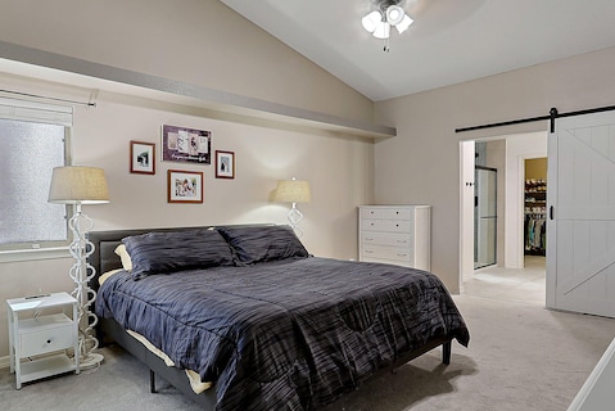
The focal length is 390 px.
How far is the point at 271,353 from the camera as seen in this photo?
177 centimetres

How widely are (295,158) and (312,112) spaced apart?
0.62 metres

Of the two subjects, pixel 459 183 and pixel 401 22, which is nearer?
pixel 401 22

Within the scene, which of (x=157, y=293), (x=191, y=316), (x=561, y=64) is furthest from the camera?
(x=561, y=64)

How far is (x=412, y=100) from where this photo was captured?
557 cm

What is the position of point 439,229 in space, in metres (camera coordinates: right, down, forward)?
(1.71, 0.31, 5.38)

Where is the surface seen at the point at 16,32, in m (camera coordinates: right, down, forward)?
(-2.15, -1.27, 2.70)

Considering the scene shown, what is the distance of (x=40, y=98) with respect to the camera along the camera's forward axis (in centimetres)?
289

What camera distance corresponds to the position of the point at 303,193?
4506mm

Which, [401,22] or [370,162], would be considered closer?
[401,22]

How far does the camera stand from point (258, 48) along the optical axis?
4.42 metres

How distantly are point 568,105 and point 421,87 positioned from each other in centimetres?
162

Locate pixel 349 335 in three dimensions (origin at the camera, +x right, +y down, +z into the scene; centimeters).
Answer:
(22, 71, 217)

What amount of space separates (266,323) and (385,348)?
0.89 metres

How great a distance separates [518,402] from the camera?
246cm

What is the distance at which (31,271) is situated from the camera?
2894mm

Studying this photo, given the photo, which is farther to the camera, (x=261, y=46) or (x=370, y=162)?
(x=370, y=162)

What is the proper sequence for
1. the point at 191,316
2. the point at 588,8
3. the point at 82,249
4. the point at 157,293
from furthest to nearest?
the point at 588,8
the point at 82,249
the point at 157,293
the point at 191,316

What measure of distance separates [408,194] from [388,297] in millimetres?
3355

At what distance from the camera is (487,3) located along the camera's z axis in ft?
12.1

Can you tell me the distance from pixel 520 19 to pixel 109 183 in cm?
403

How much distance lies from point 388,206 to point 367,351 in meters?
3.48

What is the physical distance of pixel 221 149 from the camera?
162 inches
